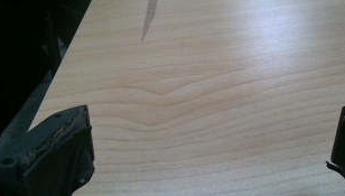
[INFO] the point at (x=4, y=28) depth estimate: 27.6 in
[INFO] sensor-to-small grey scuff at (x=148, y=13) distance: 9.2 in
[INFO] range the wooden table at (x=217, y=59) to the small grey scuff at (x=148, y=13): 3.8 in
